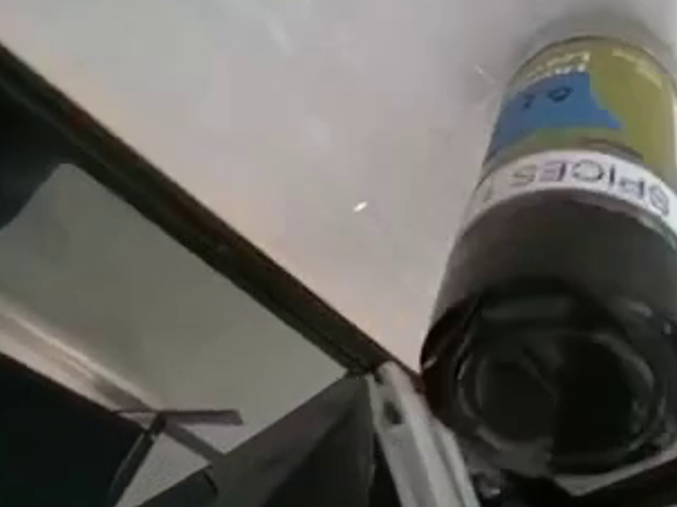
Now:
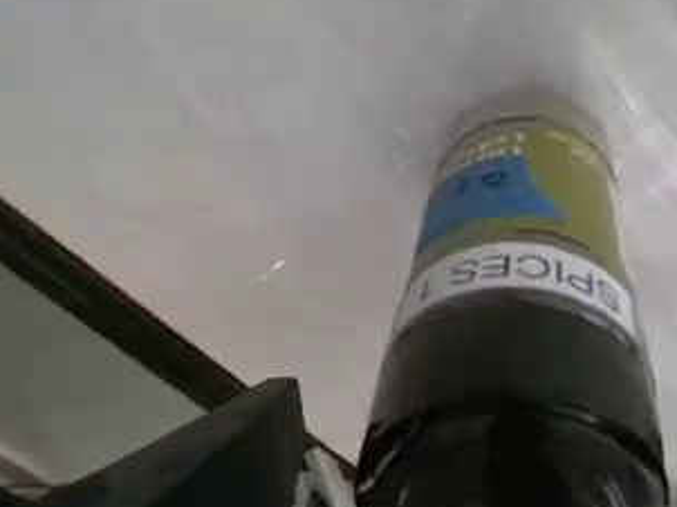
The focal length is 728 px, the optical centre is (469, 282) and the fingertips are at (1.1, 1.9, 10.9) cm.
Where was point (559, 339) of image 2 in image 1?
[607, 235]
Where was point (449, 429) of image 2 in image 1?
[501, 310]
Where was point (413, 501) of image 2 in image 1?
[472, 375]
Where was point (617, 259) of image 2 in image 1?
[673, 169]
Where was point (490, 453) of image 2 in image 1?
[539, 334]
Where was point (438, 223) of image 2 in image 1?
[504, 135]
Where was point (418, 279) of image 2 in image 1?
[482, 185]
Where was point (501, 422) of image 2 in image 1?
[549, 305]
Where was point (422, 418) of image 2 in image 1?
[478, 299]
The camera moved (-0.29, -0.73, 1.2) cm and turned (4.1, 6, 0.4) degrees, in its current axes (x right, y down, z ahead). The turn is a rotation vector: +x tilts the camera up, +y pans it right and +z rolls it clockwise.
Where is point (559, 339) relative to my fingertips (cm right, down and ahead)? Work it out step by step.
Same point in image 1: (607, 235)
Lens distortion: small
Without the rotation = (607, 235) rotated by (-4.1, -6, -0.4) degrees = (529, 287)
Parallax in y = 287 − 339 = -52 px
Pixels from centre = 287 − 282 = 5 px
Depth = (focal length × move down − pixels from centre × move ahead) ÷ parallax = (728 × (-0.73) − 5 × 1.2) ÷ (-52) = (-531.44 − 6) ÷ (-52) = -537.44 ÷ (-52) = 10.3 cm
Right of the camera = (x − centre x) × depth ÷ focal length = (559 − 469) × 10.3 ÷ 728 = 1.3 cm
Down from the camera = (y − centre y) × depth ÷ focal length = (339 − 282) × 10.3 ÷ 728 = 0.8 cm
Offset = (right, down, depth) − fingertips = (1.3, 0.8, 10.3) − (1.1, 1.9, 10.9) = (0.2, -1.1, -0.6) cm
Is that point where the fingertips would close? maybe
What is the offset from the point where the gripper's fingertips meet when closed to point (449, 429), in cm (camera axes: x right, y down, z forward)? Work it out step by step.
Same point in image 1: (501, 310)
Lens distortion: small
Without the rotation = (501, 310) rotated by (-4.1, -6, -0.4) degrees = (425, 363)
Parallax in y = 363 − 429 = -66 px
Pixels from centre = 363 − 282 = 81 px
Depth = (focal length × move down − pixels from centre × move ahead) ÷ parallax = (728 × (-0.73) − 81 × 1.2) ÷ (-66) = (-531.44 − 97.2) ÷ (-66) = -628.64 ÷ (-66) = 9.5 cm
Right of the camera = (x − centre x) × depth ÷ focal length = (449 − 469) × 9.5 ÷ 728 = -0.3 cm
Down from the camera = (y − centre y) × depth ÷ focal length = (429 − 282) × 9.5 ÷ 728 = 1.9 cm
Offset = (right, down, depth) − fingertips = (-0.3, 1.9, 9.5) − (1.1, 1.9, 10.9) = (-1.4, 0.0, -1.4) cm
Is that point where the fingertips would close? yes
